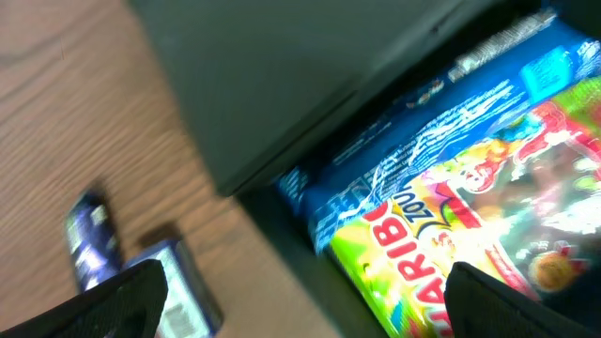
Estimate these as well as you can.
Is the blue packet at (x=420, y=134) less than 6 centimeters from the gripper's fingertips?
nope
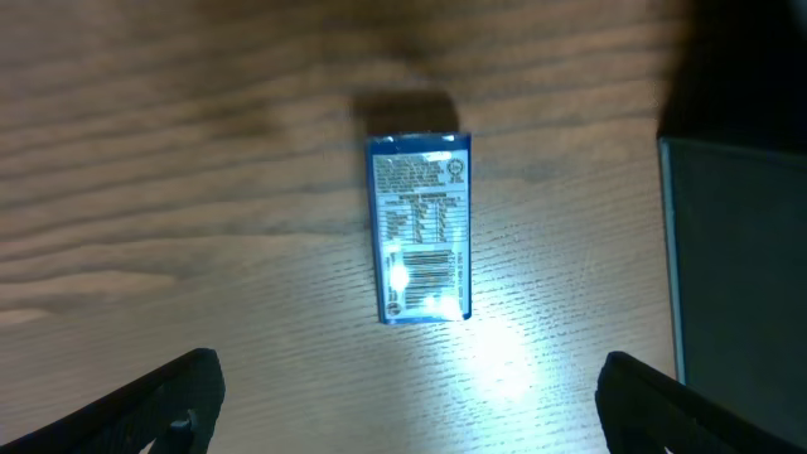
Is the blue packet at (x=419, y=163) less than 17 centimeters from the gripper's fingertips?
yep
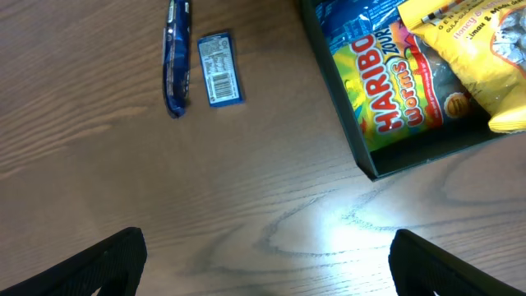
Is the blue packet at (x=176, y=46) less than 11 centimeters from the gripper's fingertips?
nope
